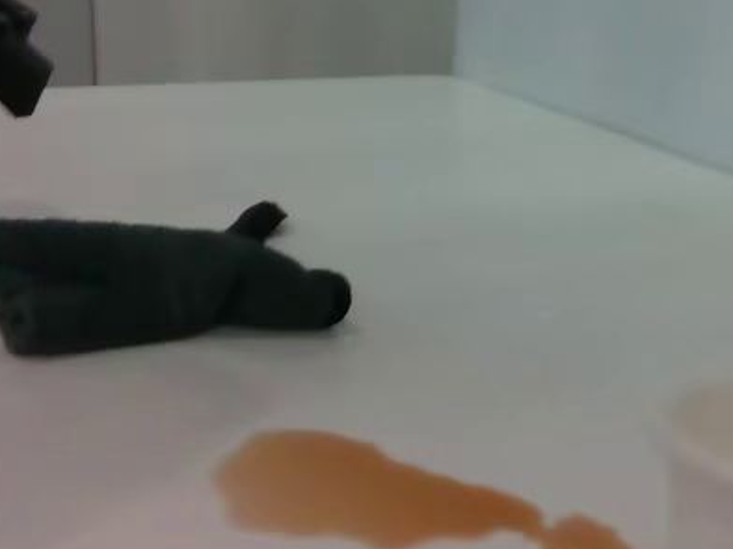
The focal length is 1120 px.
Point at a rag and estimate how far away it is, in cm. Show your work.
Pixel: (134, 281)
Edges: (137, 224), (141, 345)
Apparent span = sqrt((141 - 137)^2 + (345 - 224)^2) = 121 px
Real span ≈ 4.2 cm
Distance from the camera = focal length * real span / apparent span = 1120 * 4.2 / 121 = 38.9 cm
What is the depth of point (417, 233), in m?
0.51
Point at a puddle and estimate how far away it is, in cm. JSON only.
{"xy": [395, 501], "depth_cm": 29.8}
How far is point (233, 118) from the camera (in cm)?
68.2
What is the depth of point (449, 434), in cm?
33.5
